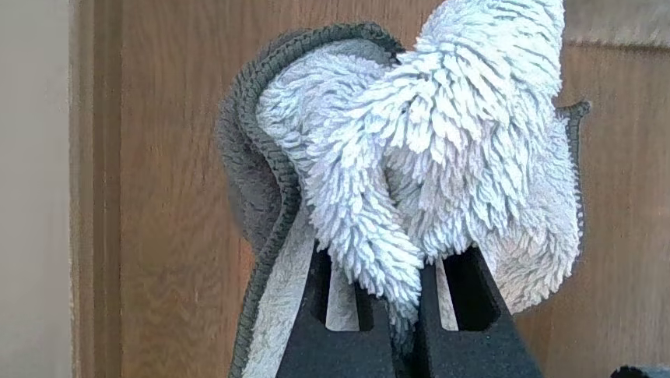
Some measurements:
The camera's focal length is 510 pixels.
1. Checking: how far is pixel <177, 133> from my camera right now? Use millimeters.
551 mm
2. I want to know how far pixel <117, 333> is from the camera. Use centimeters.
56.4 cm
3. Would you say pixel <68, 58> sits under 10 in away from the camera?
No
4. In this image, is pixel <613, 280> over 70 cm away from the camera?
No
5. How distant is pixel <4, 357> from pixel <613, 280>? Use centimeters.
60.4 cm
